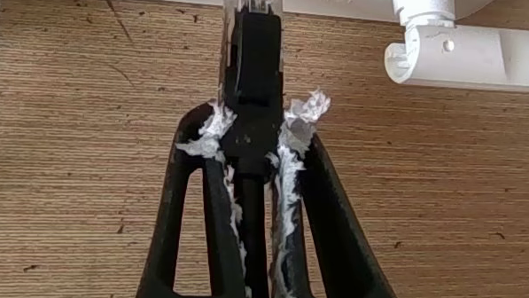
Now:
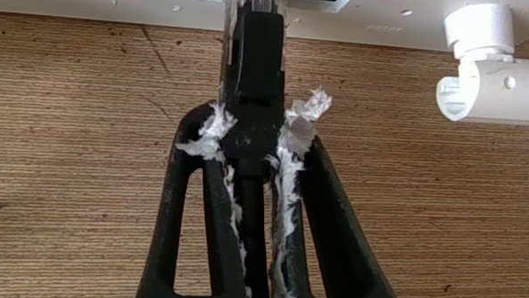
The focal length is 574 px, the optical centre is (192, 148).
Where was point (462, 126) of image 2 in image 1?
[412, 93]
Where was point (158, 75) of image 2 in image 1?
[120, 44]
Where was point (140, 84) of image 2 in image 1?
[103, 52]
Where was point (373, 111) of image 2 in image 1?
[327, 78]
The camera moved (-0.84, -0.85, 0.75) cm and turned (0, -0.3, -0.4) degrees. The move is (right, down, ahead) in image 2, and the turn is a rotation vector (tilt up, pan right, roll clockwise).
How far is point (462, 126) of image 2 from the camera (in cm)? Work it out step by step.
In image 1: (412, 93)
Lens distortion: small
With the camera's turn undone = (412, 93) rotated by (0, 0.3, 0.4) degrees = (416, 94)
Disparity in x = 416 − 462 = -46 px
Pixels from centre = 416 − 192 = 224 px
Depth = (focal length × move right − pixels from centre × move ahead) ÷ disparity = (574 × (-0.84) − 224 × 0.75) ÷ (-46) = (-482.16 − 168) ÷ (-46) = -650.16 ÷ (-46) = 14.1 cm
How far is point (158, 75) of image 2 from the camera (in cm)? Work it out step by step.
In image 1: (120, 44)
Lens distortion: small
With the camera's turn undone = (120, 44) rotated by (0, 0.3, 0.4) degrees = (124, 44)
Disparity in x = 124 − 158 = -34 px
Pixels from centre = 124 − 192 = -68 px
Depth = (focal length × move right − pixels from centre × move ahead) ÷ disparity = (574 × (-0.84) − (-68) × 0.75) ÷ (-34) = (-482.16 − (-51)) ÷ (-34) = -431.16 ÷ (-34) = 12.7 cm
